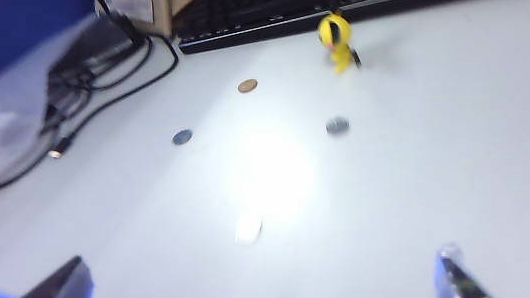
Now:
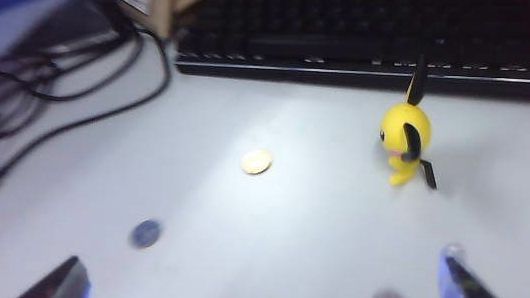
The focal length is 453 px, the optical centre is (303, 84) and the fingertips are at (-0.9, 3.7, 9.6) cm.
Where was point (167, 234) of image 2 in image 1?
[196, 133]
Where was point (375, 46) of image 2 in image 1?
out of view
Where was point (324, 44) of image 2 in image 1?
[281, 3]
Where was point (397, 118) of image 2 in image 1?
[326, 22]
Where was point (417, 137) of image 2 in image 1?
[337, 27]
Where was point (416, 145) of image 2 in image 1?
[336, 31]
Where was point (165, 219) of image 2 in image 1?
[193, 127]
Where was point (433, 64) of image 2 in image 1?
out of view
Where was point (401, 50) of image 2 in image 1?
out of view
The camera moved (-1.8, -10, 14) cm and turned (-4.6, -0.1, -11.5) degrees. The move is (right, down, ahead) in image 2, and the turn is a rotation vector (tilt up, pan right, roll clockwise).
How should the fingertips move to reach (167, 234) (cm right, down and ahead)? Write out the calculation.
Same point in image 1: (196, 133)
Lens distortion: small
Corrected for the turn = (196, 133) rotated by (4.6, 0.1, 11.5) degrees = (193, 75)
Shift in y = 75 - 234 = -159 px
Pixels from centre = 75 - 84 = -9 px
Depth = (focal length · move down - pixels from centre · move ahead) / shift = (453 · (-10) - (-9) · 14) / (-159) = (-4530 - (-126)) / (-159) = -4404 / (-159) = 27.7 cm
Right of the camera = (x - centre x) · depth / focal length = (167 - 303) · 27.7 / 453 = -8.3 cm
Down from the camera = (y - centre y) · depth / focal length = (234 - 84) · 27.7 / 453 = 9.2 cm
From the fingertips = (right, down, depth) - fingertips = (-8.3, 9.2, 27.7) - (-0.9, 3.7, 9.6) = (-7.4, 5.5, 18.1) cm
Would closing now pinch that exact spot? no
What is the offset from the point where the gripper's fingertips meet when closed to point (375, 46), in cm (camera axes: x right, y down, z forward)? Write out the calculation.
Same point in image 1: out of view, so can't triangulate
Depth ≈ 33.1 cm
Right of the camera = (x - centre x) · depth / focal length = (375 - 303) · 33.1 / 453 = 5.3 cm
Down from the camera = (y - centre y) · depth / focal length = (46 - 84) · 33.1 / 453 = -2.8 cm
From the fingertips = (right, down, depth) - fingertips = (5.3, -2.8, 33.1) - (-0.9, 3.7, 9.6) = (6.2, -6.5, 23.5) cm
Would closing now pinch that exact spot? no
